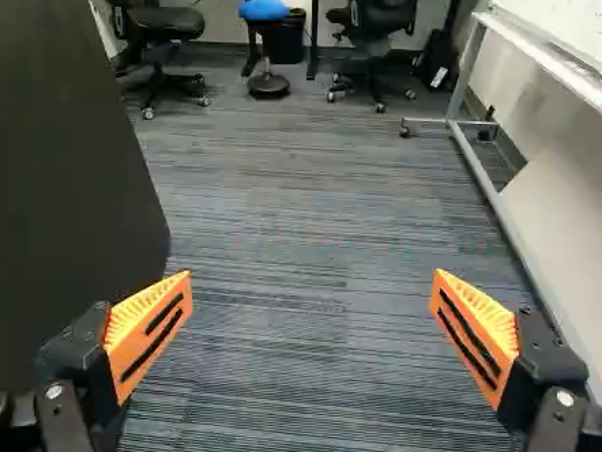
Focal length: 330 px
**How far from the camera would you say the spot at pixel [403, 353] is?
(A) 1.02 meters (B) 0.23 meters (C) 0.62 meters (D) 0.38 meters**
A

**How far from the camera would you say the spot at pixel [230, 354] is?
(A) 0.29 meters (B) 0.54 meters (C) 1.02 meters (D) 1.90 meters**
C

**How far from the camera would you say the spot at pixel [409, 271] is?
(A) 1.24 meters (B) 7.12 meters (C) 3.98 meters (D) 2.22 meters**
A

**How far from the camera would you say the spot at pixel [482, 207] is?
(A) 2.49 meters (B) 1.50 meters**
B

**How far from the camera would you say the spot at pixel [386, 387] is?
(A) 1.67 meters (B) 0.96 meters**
B

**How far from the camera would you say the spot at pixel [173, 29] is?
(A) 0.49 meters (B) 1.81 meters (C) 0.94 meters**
B

